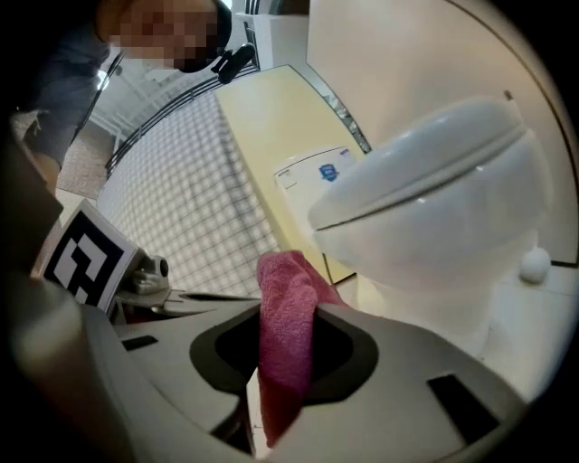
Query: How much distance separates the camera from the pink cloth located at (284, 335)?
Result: 7.6 centimeters
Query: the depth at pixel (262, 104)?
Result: 70.3 centimeters
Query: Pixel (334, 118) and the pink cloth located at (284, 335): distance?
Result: 102.4 centimeters
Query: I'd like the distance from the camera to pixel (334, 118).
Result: 68.9 centimeters
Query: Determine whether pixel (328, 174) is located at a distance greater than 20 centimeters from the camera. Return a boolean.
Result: true
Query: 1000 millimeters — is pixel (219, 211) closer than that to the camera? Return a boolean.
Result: true
